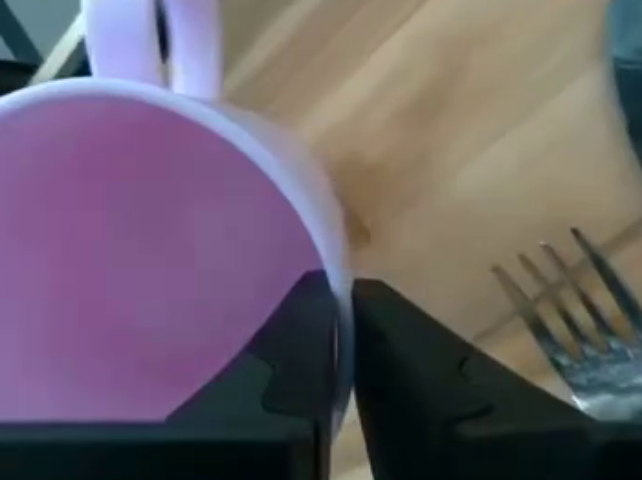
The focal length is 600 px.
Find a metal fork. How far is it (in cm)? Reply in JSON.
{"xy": [619, 374], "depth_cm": 16.2}
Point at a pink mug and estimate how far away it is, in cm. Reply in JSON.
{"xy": [112, 222], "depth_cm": 13.7}
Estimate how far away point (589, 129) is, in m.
0.16
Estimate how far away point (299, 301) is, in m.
0.09
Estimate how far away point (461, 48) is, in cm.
17.3
